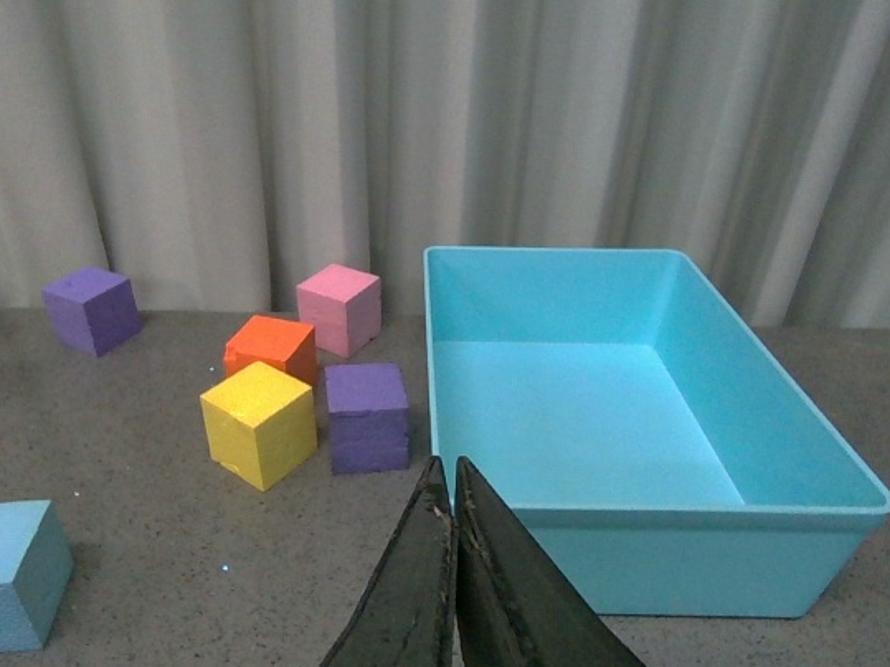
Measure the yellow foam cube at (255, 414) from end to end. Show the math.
Real span: about 8.3 cm
Endpoints: (229, 378), (295, 468)
Span in the image = sqrt((295 - 229)^2 + (468 - 378)^2) = 112 px
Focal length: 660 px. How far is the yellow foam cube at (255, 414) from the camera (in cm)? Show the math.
Depth = focal length * real span / span in the image = 660 * 8.3 / 112 = 48.9 cm
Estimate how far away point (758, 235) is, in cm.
69.8
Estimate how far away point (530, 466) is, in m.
0.50
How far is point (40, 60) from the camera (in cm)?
58.3
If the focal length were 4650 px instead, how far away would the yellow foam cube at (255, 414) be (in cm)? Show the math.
Depth = focal length * real span / span in the image = 4650 * 8.3 / 112 = 344.6 cm
